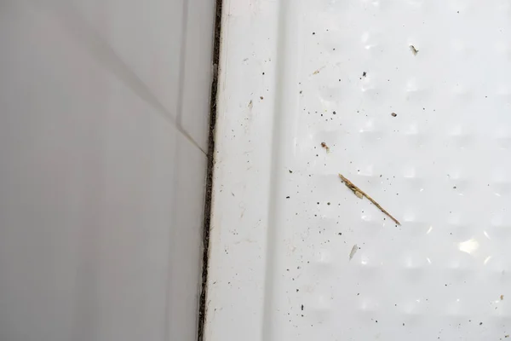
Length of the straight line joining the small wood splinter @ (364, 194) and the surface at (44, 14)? The distance of the small wood splinter @ (364, 194) from the surface at (44, 14) is about 0.145 meters.
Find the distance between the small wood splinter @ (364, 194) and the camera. The camera sees the small wood splinter @ (364, 194) at a depth of 0.241 meters.
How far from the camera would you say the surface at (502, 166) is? The z-distance from the camera to the surface at (502, 166) is 0.241 meters.
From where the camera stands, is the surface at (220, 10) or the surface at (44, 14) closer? Between the surface at (44, 14) and the surface at (220, 10), the nearer to the camera turns out to be the surface at (44, 14).
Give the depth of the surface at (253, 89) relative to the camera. The surface at (253, 89) has a depth from the camera of 0.244 meters.
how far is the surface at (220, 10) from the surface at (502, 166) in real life The Euclidean distance from the surface at (502, 166) to the surface at (220, 10) measures 0.125 meters.
